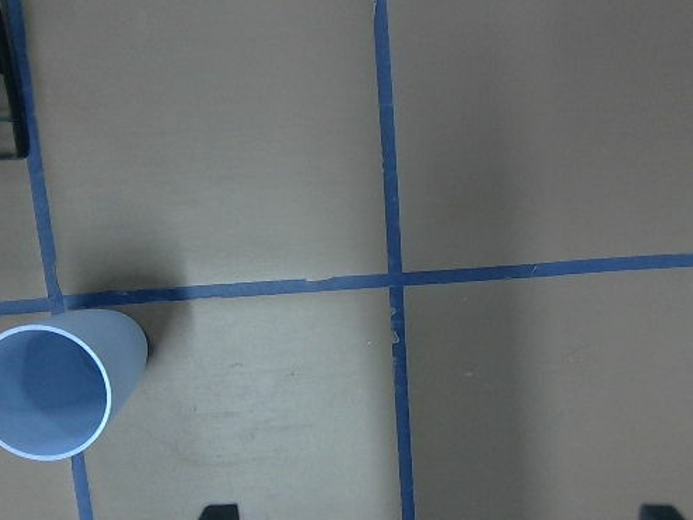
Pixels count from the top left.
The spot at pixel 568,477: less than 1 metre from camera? yes
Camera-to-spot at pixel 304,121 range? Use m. ~0.454 metres
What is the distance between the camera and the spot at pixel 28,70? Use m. ~0.453 metres
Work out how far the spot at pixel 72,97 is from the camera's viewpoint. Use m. ~0.455 metres
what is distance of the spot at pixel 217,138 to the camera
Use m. ~0.457 metres
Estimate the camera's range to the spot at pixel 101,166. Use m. ~0.461 metres
